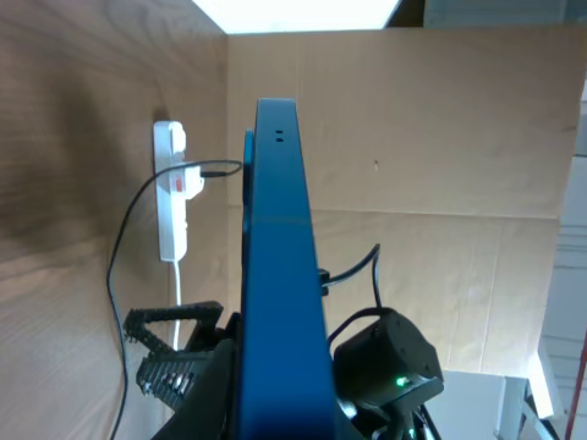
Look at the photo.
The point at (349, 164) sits 941 millimetres from the camera.
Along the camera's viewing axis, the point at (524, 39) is 838 millimetres out.
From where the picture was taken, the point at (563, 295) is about 2956 millimetres away.
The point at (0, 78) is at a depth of 271 millimetres.
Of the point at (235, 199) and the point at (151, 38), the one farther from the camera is the point at (235, 199).
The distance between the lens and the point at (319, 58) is 900 millimetres.
